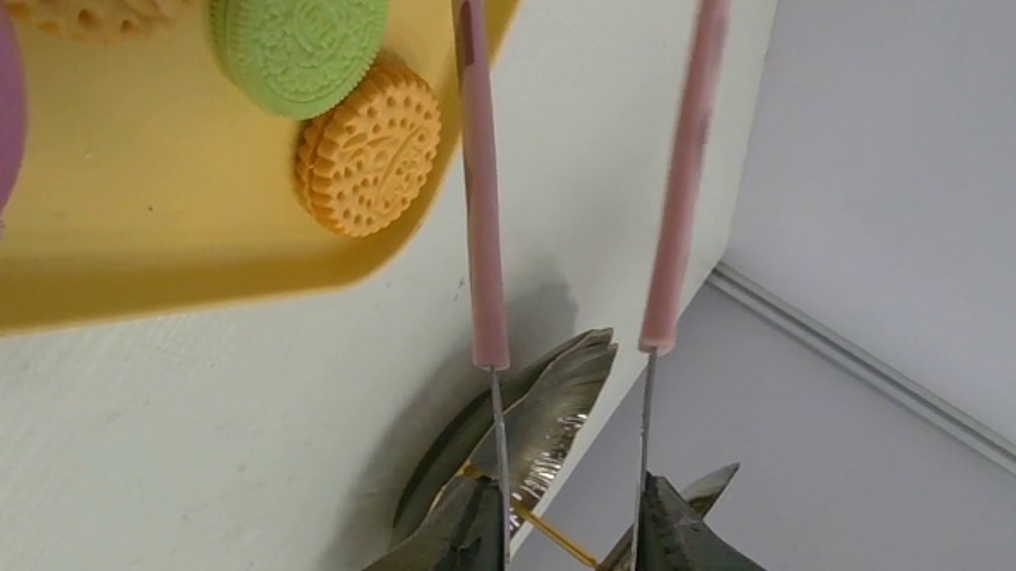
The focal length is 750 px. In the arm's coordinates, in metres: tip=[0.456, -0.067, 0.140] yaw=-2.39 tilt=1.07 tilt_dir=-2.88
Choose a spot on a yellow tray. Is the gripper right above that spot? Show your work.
Yellow tray: pixel (158, 223)
Spot straight below the gripper: (152, 226)
Error right in the image ≈ 0.001 m
Error up in the image ≈ -0.001 m
Image right, in the arm's axes = (cos(yaw), sin(yaw)) = (cos(-2.39), sin(-2.39)) = (-0.731, -0.683)
Image up, in the arm's axes = (-sin(yaw), cos(yaw)) = (0.683, -0.731)
Move = error right × image right + error up × image up = 0.001 × (-0.731, -0.683) + (-0.001) × (0.683, -0.731) = (-0.001, 0.000) m
Target = tip + move = (0.456, -0.067) + (-0.001, 0.000) = (0.455, -0.067) m
Length of the move = √((-0.001)² + 0.000²) = 0.001 m
Lined up (within 0.02 m)? 0.001 < 0.02, so yes
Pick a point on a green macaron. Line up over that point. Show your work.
Green macaron: pixel (299, 30)
Spot straight below the gripper: (152, 226)
Error right in the image ≈ 0.050 m
Error up in the image ≈ 0.019 m
Image right, in the arm's axes = (cos(yaw), sin(yaw)) = (cos(-2.39), sin(-2.39)) = (-0.731, -0.683)
Image up, in the arm's axes = (-sin(yaw), cos(yaw)) = (0.683, -0.731)
Move = error right × image right + error up × image up = 0.050 × (-0.731, -0.683) + 0.019 × (0.683, -0.731) = (-0.024, -0.048) m
Target = tip + move = (0.456, -0.067) + (-0.024, -0.048) = (0.432, -0.115) m
Length of the move = √((-0.024)² + (-0.048)²) = 0.054 m
Lined up before moving (within 0.02 m)? 0.054 ≥ 0.02, so no
